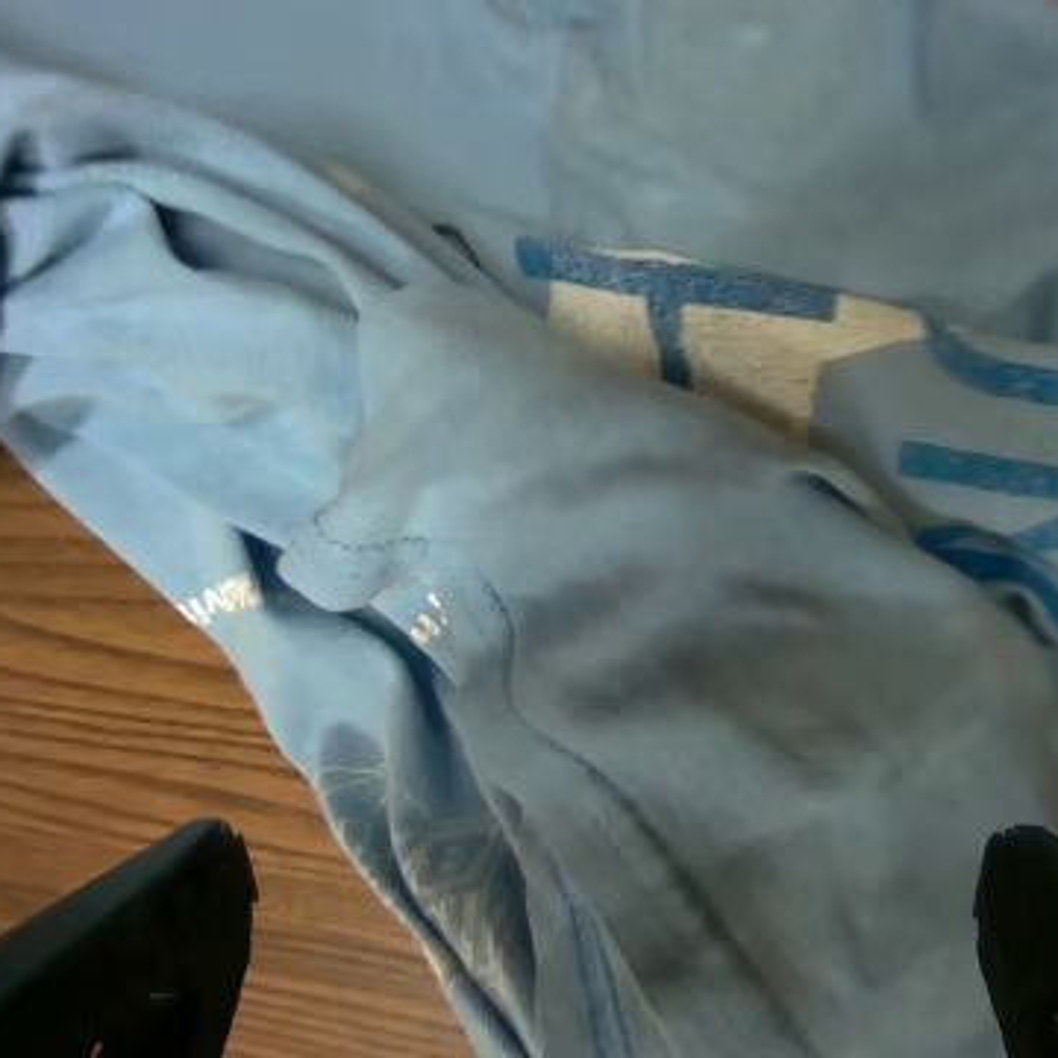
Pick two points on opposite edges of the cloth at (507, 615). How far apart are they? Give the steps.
Physical size ≈ 13.2 cm
Opposite edges: (453, 1001), (562, 233)
Size in pixels = sqrt((562 - 453)^2 + (1001 - 233)^2) = 776 px
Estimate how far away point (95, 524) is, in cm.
20.6
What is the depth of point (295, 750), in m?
0.20
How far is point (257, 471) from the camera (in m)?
0.18
